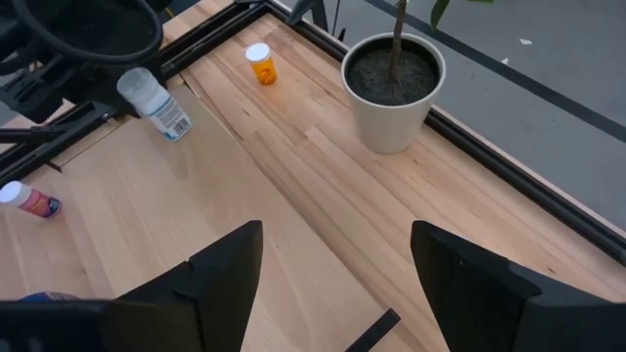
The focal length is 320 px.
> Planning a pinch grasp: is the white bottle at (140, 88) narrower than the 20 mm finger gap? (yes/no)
No
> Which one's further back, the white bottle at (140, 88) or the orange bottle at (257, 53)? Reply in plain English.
The orange bottle is more distant.
